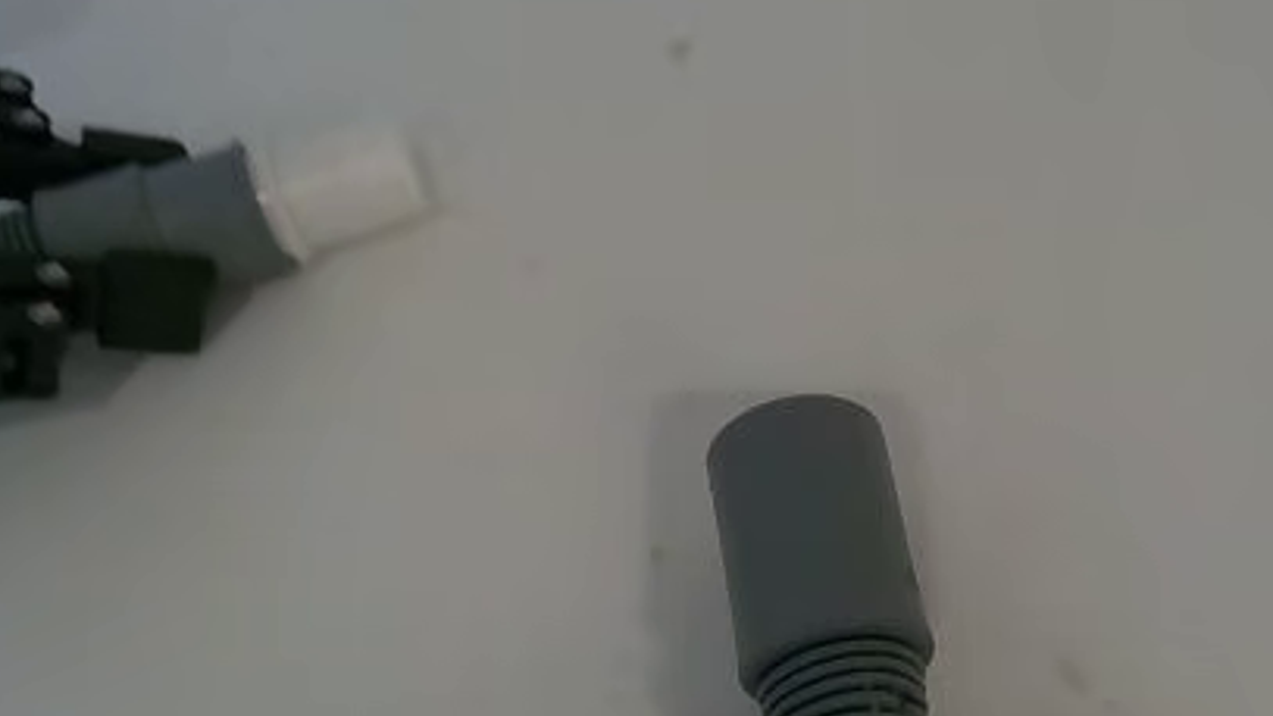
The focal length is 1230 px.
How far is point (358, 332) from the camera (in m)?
0.22
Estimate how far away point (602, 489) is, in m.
0.21
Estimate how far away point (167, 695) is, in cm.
19.5
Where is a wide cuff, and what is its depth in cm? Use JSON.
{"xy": [805, 520], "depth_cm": 17.1}
